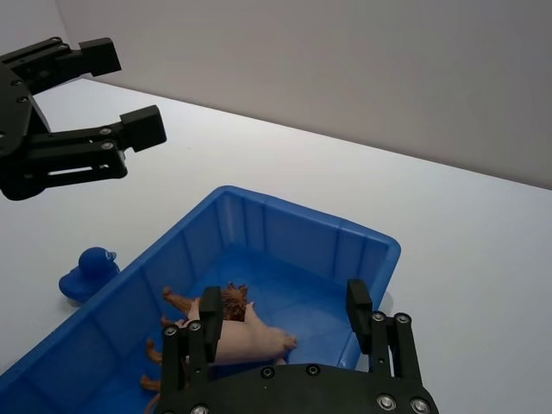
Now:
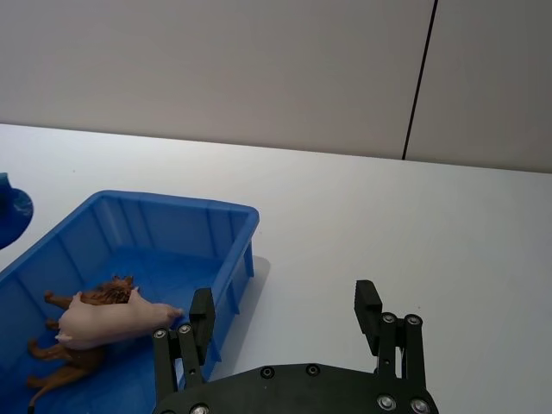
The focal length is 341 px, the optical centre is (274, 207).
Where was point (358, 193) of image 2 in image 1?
[505, 230]
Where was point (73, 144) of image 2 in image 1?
[191, 119]
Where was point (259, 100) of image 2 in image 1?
[395, 98]
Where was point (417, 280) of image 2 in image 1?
out of view
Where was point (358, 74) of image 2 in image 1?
[535, 82]
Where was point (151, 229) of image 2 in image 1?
[268, 235]
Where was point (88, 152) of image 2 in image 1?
[204, 129]
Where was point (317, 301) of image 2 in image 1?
[451, 363]
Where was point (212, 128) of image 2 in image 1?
[333, 121]
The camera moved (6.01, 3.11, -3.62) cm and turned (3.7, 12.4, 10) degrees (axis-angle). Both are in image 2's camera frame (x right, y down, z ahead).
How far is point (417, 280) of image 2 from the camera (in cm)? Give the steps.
In image 1: out of view, so can't triangulate
Depth ≈ 33.7 cm
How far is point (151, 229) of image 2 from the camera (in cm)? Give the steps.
In image 1: (268, 235)
Lens distortion: small
With the camera's turn undone = (268, 235) rotated by (-3.7, -12.4, -10) degrees = (200, 266)
Disparity in x = 200 - 151 = 49 px
Pixels from centre = 200 - 274 = -74 px
Depth = (focal length · move right - pixels from centre · move ahead) / disparity = (341 · 6.01 - (-74) · (-3.62)) / 49 = (2049.41 - 267.88) / 49 = 1781.53 / 49 = 36.4 cm
